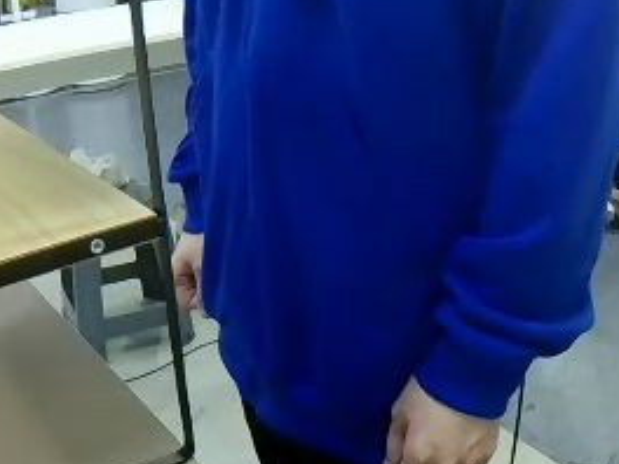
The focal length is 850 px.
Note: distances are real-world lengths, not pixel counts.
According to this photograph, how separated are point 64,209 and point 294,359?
0.267 metres

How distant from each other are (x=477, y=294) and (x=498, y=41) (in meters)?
0.165

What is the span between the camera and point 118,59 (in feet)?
6.145

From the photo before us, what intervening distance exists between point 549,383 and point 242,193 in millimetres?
1646

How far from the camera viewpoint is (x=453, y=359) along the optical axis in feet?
1.849

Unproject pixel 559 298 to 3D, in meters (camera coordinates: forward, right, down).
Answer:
(0.534, 0.163, 0.040)

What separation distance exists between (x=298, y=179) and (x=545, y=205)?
174 millimetres

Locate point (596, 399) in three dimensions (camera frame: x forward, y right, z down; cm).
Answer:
(201.6, 73.0, 40.0)

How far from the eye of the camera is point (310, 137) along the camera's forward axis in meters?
0.574

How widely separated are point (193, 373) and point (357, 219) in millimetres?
1696

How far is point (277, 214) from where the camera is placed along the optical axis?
609mm

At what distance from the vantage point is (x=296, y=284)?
62.7 cm

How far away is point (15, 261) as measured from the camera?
395mm

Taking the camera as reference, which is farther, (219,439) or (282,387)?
(219,439)

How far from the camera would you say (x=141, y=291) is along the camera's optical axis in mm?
2332

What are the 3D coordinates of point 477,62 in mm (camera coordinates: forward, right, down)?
(523, 106, -110)

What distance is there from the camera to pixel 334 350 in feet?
2.070

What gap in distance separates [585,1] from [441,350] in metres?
0.254

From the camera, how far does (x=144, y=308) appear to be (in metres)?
2.334
